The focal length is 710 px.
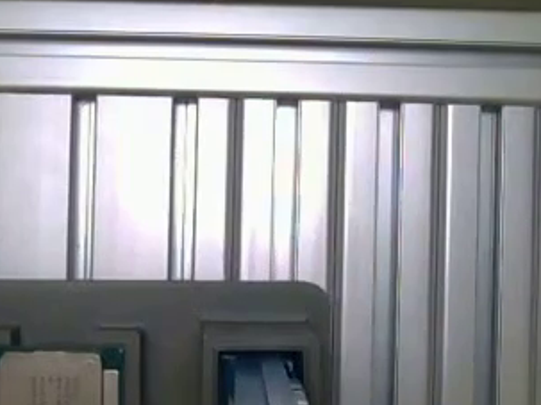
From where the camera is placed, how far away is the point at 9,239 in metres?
0.263

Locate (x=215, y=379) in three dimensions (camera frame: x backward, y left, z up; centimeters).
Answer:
(-23.2, 1.9, -5.9)

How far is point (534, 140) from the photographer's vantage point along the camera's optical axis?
284 millimetres

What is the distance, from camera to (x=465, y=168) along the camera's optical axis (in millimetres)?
280

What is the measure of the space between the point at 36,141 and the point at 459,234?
168 millimetres

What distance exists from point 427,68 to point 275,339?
12.4cm

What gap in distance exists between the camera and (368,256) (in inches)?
10.82

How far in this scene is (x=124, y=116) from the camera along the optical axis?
270mm

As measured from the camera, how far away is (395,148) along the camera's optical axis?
0.916ft

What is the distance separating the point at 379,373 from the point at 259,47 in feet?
0.444

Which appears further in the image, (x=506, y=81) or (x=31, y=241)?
(x=506, y=81)

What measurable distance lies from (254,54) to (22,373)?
14.9cm

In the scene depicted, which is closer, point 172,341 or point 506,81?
point 172,341

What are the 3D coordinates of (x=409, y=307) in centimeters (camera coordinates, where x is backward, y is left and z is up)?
(-27.5, -5.3, -4.1)

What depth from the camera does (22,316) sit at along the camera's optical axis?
0.842 feet

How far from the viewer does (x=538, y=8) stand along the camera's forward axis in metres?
1.150

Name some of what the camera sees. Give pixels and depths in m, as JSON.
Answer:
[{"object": "holder", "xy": [168, 309], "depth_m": 0.261}, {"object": "ribbed aluminium table", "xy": [506, 293], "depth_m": 0.279}]
